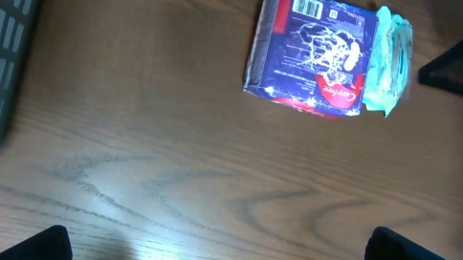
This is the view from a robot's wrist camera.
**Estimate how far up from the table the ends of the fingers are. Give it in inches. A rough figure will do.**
11 inches.

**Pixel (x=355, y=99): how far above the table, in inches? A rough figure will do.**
2 inches.

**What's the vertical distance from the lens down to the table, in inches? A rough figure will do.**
15 inches.

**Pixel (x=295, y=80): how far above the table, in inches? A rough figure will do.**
2 inches.

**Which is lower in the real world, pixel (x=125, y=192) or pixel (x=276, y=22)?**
Pixel (x=125, y=192).

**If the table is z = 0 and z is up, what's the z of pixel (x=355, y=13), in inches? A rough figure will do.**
2 inches.

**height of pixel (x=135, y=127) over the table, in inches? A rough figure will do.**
0 inches.

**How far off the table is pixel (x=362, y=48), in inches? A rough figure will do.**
2 inches.

